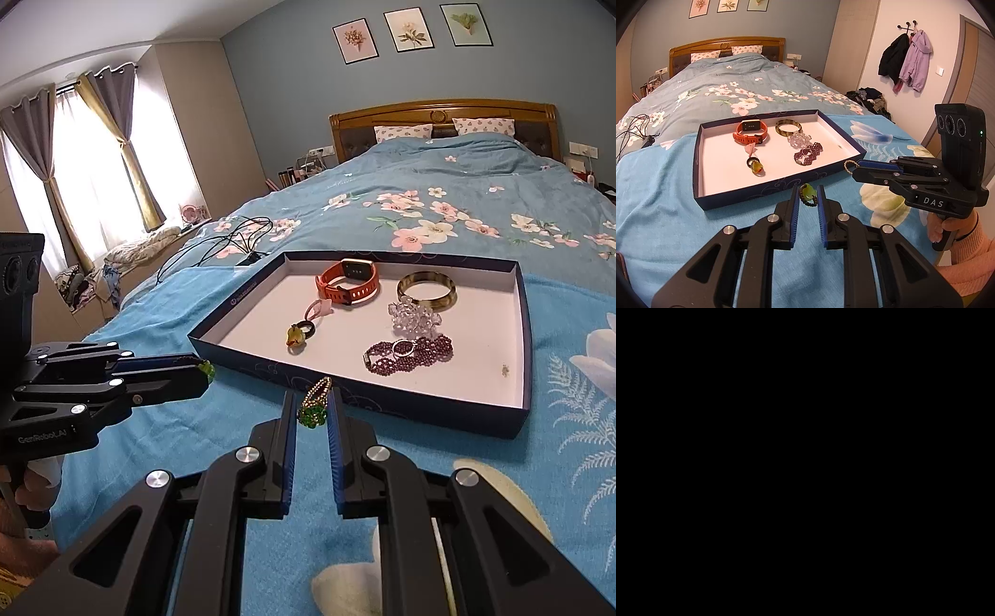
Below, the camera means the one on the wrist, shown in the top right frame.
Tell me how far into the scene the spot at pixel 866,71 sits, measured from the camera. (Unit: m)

1.678m

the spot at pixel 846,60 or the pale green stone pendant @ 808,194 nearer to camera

The pale green stone pendant @ 808,194

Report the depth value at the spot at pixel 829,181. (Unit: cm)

23.7cm

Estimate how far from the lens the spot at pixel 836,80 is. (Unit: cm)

222.7cm

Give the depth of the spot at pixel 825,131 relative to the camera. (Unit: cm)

35.7cm

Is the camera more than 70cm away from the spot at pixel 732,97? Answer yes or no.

No

